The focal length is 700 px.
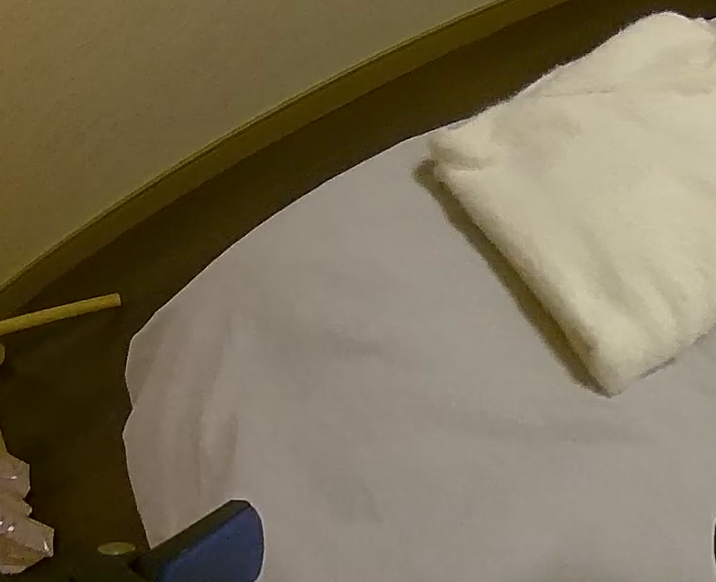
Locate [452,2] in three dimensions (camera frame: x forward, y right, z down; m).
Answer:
(1.495, 0.192, -0.662)

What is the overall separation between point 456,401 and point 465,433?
0.070 feet

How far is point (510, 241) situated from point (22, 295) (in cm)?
137.3

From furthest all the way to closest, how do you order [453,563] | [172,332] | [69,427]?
1. [69,427]
2. [172,332]
3. [453,563]

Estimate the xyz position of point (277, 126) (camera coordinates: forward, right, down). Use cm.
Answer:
(154.5, -18.9, -36.9)

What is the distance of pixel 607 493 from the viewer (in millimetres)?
367

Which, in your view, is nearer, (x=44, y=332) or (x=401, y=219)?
(x=401, y=219)

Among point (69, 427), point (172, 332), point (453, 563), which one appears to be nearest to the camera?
point (453, 563)

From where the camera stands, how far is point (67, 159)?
4.466ft

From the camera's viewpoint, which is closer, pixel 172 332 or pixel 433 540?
pixel 433 540

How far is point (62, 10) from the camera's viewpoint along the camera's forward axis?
1140 millimetres

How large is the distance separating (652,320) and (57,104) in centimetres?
123.5

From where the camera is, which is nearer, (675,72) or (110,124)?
(675,72)

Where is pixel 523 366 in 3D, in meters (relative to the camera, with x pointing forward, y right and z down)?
(0.418, 0.101, 0.046)

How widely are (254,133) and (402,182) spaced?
108.5cm

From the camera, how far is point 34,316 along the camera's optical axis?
1288 mm

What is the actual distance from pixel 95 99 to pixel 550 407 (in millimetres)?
1200

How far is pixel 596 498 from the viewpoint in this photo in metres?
0.366

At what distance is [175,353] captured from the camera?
525 mm

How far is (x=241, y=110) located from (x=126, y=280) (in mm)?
437

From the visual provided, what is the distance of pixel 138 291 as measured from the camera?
1.441 metres

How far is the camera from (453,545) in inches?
14.74

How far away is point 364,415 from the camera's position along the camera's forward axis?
0.431 meters
